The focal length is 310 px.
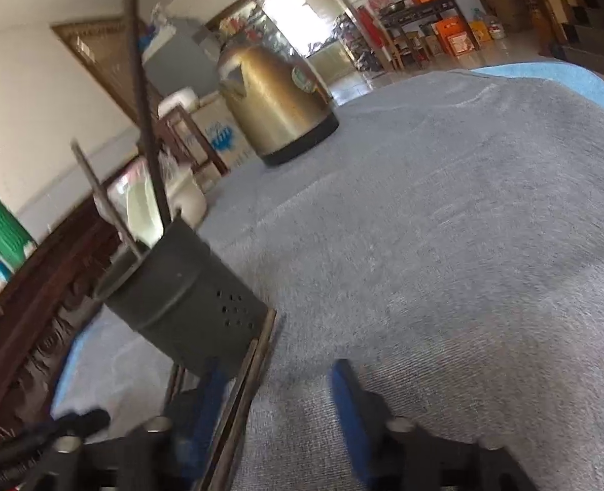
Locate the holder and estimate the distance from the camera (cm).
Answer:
(189, 301), 16.4 cm

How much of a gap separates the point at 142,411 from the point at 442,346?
237mm

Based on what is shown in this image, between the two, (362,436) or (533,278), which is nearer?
(362,436)

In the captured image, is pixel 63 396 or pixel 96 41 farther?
pixel 96 41

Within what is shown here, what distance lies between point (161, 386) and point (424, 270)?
0.225m

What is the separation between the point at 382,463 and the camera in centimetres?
6.5

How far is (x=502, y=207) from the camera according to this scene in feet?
0.553

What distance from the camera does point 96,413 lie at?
0.156 metres

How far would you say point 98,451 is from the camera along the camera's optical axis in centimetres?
6.1

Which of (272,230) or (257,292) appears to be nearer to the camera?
(257,292)

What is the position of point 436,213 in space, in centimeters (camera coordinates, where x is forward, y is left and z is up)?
(20.2, -9.3, 2.4)

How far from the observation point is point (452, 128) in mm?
280

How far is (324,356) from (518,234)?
0.133 meters

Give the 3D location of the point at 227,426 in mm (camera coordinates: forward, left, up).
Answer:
(151, 41, -101)

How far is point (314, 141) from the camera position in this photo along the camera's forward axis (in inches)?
18.70

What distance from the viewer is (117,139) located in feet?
6.588

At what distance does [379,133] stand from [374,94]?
0.763 feet

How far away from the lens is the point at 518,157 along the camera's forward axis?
191 millimetres
